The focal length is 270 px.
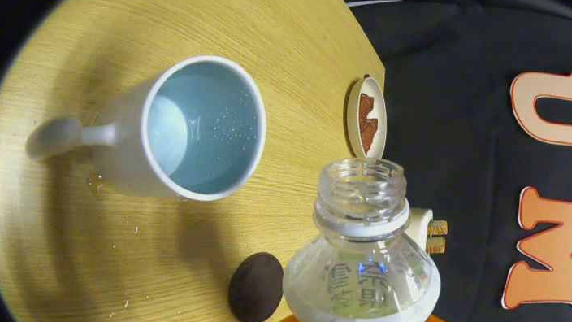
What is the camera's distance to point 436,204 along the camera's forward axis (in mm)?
557

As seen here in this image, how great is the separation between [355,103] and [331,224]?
46.7 cm

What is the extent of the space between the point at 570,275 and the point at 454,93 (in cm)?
65.1

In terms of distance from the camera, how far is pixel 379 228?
2.96 inches

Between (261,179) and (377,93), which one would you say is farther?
(377,93)

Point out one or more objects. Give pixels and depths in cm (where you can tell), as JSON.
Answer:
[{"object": "white cup", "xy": [186, 128], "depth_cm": 21.2}, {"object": "dark round coaster", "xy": [255, 287], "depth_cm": 28.8}, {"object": "clear plastic bottle", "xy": [362, 279]}]

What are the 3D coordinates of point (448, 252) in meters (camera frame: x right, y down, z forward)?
(0.374, 0.244, 0.505)

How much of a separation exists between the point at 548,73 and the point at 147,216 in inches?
37.50

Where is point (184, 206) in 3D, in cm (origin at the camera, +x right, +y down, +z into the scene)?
(-9.5, 4.3, 22.8)

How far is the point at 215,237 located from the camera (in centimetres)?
25.6

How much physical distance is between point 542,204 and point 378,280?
0.642 meters

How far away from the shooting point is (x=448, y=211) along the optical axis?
0.535 metres

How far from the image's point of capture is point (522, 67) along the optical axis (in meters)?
0.506

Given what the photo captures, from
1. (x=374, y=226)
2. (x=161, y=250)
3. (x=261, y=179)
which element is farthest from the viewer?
(x=261, y=179)

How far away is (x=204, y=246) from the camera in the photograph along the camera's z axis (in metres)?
0.241

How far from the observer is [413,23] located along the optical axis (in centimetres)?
73.2

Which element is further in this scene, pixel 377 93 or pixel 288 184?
pixel 377 93

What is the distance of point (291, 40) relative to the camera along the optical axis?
37.8 cm
